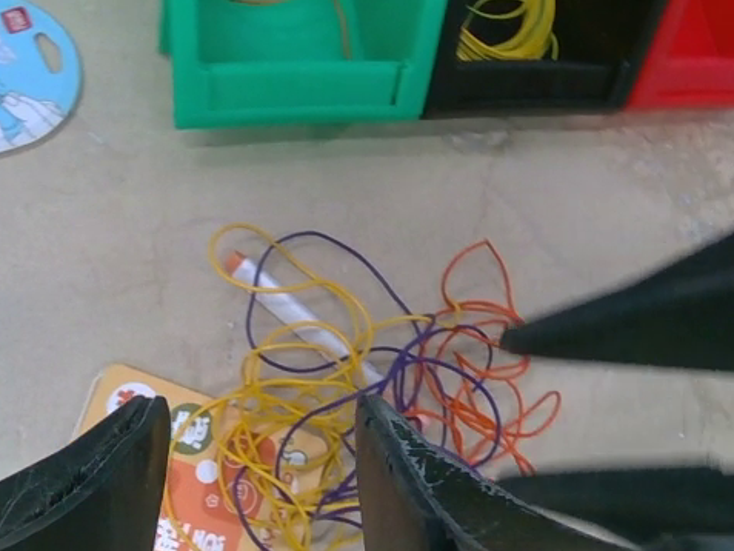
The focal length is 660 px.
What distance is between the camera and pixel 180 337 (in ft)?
0.963

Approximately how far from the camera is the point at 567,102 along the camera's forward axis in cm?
36.0

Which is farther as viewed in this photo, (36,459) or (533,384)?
(533,384)

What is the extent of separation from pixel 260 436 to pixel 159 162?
5.44 inches

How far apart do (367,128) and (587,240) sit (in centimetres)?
13.8

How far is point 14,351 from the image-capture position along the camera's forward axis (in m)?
0.267

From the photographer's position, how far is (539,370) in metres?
0.353

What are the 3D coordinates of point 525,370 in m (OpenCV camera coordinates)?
(0.080, 0.048, 0.346)

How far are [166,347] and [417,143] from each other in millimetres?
171

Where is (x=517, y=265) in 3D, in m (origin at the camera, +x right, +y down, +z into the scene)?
(0.079, -0.005, 0.364)

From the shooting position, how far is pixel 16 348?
0.268 m

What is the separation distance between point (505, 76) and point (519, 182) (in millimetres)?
64

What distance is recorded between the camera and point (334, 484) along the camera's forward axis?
294mm

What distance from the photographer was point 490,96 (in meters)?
0.341

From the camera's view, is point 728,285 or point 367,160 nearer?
point 728,285

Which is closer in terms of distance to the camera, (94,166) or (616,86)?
(94,166)

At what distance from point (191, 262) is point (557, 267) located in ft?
0.647

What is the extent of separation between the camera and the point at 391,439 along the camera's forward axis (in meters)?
0.113

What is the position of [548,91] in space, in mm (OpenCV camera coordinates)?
(92, -94, 353)

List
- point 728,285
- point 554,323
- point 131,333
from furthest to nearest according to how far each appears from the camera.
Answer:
point 131,333, point 554,323, point 728,285

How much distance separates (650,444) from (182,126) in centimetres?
28.9

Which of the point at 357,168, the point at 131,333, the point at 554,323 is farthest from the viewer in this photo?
the point at 357,168

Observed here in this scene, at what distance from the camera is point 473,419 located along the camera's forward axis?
0.331 metres
